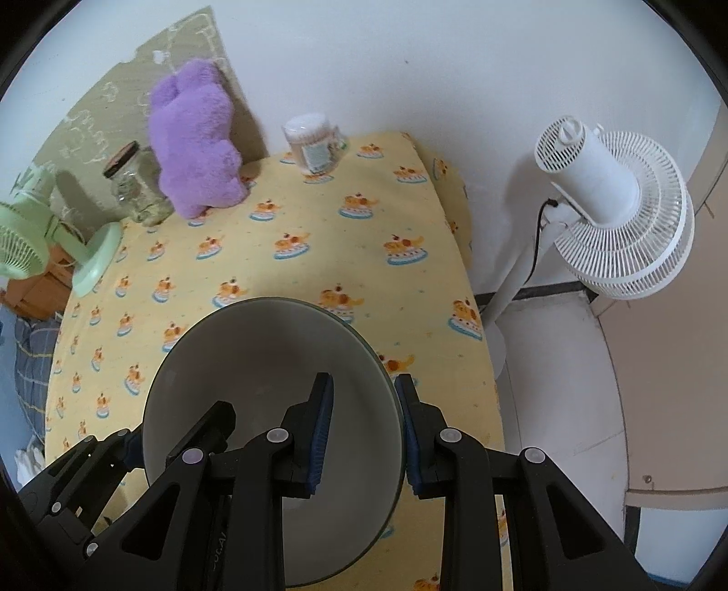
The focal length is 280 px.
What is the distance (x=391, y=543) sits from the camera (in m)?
0.153

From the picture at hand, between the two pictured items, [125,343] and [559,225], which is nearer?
[125,343]

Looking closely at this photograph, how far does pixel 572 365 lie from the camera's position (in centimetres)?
82.3

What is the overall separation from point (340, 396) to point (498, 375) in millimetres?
890

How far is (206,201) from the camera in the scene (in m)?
0.306

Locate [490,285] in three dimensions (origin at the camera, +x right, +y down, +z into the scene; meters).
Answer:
(0.397, -0.081, 0.802)

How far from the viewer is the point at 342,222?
0.926 feet

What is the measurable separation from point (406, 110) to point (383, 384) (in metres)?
0.401

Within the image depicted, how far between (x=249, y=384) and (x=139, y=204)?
37.7cm

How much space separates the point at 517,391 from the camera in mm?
832

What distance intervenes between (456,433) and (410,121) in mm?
424

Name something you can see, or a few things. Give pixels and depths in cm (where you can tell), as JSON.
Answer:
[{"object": "grey bowl", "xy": [273, 359], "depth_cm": 14.5}, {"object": "white standing fan", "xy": [610, 200]}]

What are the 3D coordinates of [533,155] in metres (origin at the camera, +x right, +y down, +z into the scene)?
(0.319, -0.290, 0.390)

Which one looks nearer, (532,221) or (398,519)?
(398,519)

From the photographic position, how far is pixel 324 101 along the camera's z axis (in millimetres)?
310

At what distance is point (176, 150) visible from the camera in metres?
0.244

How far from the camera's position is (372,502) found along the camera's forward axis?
8.9cm

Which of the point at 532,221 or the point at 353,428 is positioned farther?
the point at 532,221
